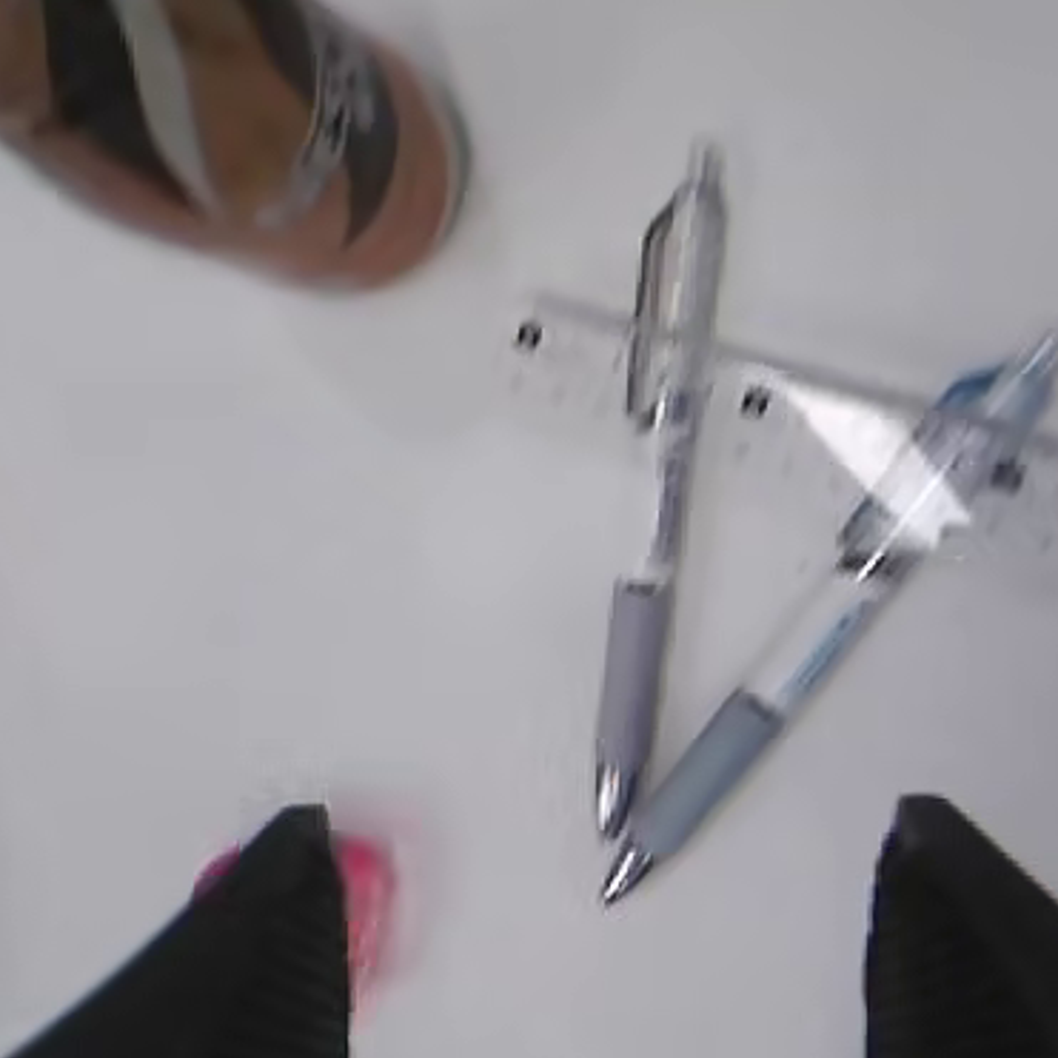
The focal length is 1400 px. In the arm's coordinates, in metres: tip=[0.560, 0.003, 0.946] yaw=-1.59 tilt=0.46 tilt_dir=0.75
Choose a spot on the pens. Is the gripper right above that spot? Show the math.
Pens: at (660, 548)
Going straight down, the gripper lands at: (853, 599)
Gap right in the picture: about -0.038 m
Gap up in the picture: about 0.009 m
Picture right, in the arm's axes = (cos(yaw), sin(yaw)) = (cos(-1.59), sin(-1.59)) = (-0.019, -1.000)
Picture up, in the arm's axes = (-sin(yaw), cos(yaw)) = (1.000, -0.019)
Move = gap right * picture right + gap up * picture up = -0.038 * (-0.019, -1.000) + 0.009 * (1.000, -0.019) = (0.010, 0.038) m
Target = tip + move = (0.560, 0.003) + (0.010, 0.038) = (0.570, 0.041) m
Length of the move = sqrt(0.010^2 + 0.038^2) = 0.039 m
Lined up (within 0.02 m)? 0.039 >= 0.02, so no
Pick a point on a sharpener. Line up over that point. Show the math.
Sharpener: at (369, 902)
Going straight down, the gripper lands at: (853, 599)
Gap right in the picture: about -0.102 m
Gap up in the picture: about -0.069 m
Picture right, in the arm's axes = (cos(yaw), sin(yaw)) = (cos(-1.59), sin(-1.59)) = (-0.019, -1.000)
Picture up, in the arm's axes = (-sin(yaw), cos(yaw)) = (1.000, -0.019)
Move = gap right * picture right + gap up * picture up = -0.102 * (-0.019, -1.000) + (-0.069) * (1.000, -0.019) = (-0.067, 0.103) m
Target = tip + move = (0.560, 0.003) + (-0.067, 0.103) = (0.493, 0.106) m
Length of the move = sqrt((-0.067)^2 + 0.103^2) = 0.123 m
Lined up to begin with (within 0.02 m)? 0.123 >= 0.02, so no
